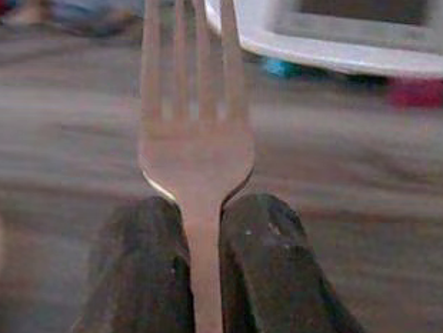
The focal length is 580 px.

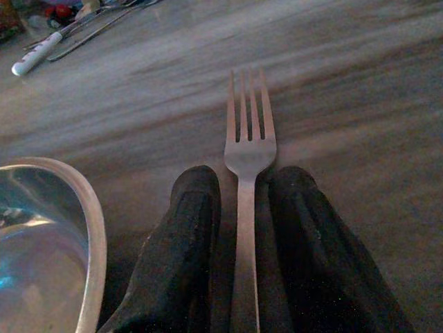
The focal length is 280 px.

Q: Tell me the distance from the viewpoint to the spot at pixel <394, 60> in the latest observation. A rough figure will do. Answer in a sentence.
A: Its depth is about 5 in.
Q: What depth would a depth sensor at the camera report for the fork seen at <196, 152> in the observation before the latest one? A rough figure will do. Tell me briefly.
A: Approximately 5 in.
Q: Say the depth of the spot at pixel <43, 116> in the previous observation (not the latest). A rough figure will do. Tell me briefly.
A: Maybe 14 in.
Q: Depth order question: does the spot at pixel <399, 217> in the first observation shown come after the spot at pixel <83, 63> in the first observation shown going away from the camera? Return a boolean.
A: false
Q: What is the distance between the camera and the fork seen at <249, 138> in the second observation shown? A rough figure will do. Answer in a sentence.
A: It's about 5 in away.
